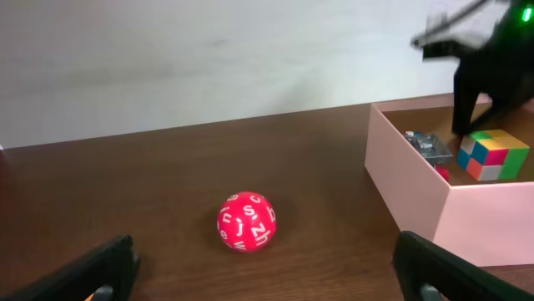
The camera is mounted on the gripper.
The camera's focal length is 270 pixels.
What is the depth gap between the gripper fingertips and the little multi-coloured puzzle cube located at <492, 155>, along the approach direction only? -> 23.5 cm
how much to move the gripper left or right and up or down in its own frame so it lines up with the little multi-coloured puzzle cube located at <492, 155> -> 28.7 cm right and 8.4 cm down
